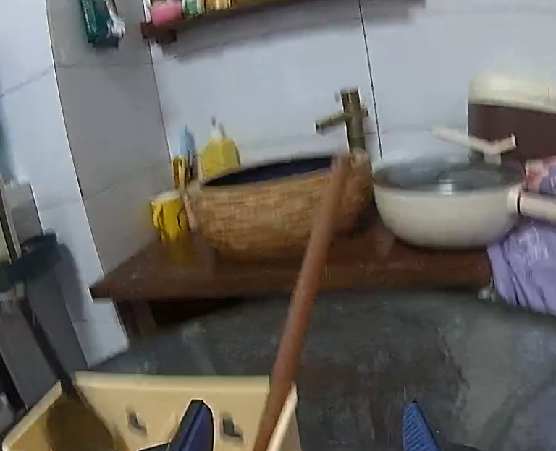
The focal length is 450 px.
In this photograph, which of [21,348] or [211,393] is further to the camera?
[21,348]

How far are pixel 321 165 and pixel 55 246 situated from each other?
0.640 metres

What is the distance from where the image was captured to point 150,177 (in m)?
1.180

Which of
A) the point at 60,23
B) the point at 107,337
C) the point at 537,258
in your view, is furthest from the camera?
the point at 107,337

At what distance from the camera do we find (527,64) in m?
0.944

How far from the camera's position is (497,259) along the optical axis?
0.671 m

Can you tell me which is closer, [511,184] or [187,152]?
[511,184]

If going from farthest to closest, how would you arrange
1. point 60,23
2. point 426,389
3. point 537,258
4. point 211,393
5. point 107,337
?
point 107,337
point 60,23
point 537,258
point 426,389
point 211,393

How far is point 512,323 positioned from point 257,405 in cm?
40.9

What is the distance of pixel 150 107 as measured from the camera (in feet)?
3.935

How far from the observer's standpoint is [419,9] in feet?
3.235

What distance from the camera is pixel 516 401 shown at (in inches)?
13.79

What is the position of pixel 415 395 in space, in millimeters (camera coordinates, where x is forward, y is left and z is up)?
(397, -133, -163)

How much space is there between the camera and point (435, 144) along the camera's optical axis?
1074mm

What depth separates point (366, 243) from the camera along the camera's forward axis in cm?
82.8

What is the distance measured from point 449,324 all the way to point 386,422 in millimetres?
194

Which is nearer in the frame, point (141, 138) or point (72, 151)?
point (72, 151)

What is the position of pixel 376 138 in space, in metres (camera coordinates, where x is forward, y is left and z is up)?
(1.113, -0.248, 0.228)

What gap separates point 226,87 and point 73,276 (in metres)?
0.632

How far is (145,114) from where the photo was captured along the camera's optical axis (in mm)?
1180

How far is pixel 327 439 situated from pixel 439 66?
94.9 cm

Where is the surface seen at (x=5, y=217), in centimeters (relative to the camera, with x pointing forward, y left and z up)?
(77.0, 54.0, 3.6)

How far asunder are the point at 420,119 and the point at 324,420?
2.868 ft
